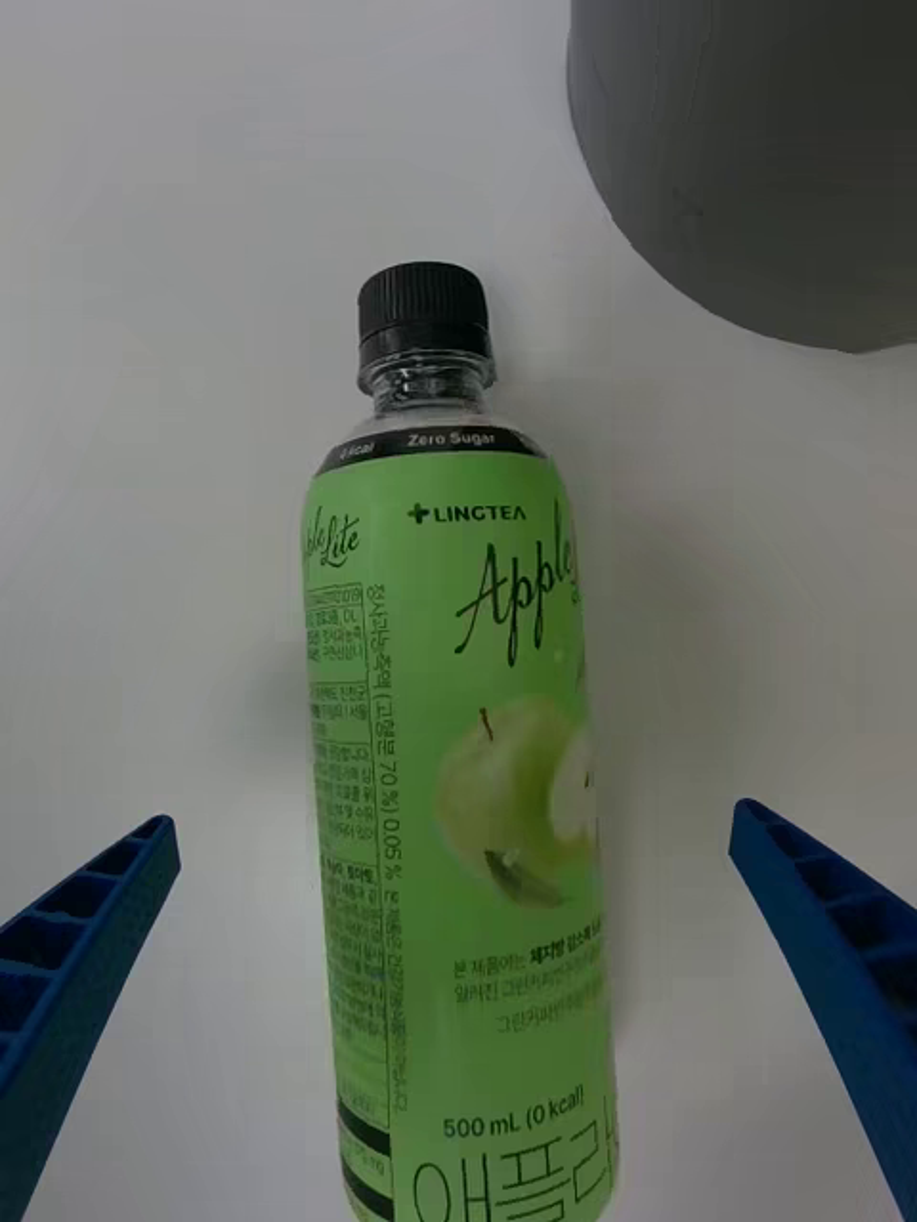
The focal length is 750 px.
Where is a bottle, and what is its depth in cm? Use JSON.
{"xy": [457, 795], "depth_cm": 14.4}
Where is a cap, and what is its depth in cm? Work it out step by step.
Pixel: (405, 308)
Edges: (359, 320), (485, 309)
Span in pixels = √((485 − 359)² + (320 − 309)²) = 126 px
Real span ≈ 2.9 cm
Depth = focal length × real span ÷ span in pixels = 750 × 2.9 ÷ 126 = 17.3 cm
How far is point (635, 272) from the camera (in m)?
0.211
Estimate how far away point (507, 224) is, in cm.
21.2
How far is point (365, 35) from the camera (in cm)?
21.4
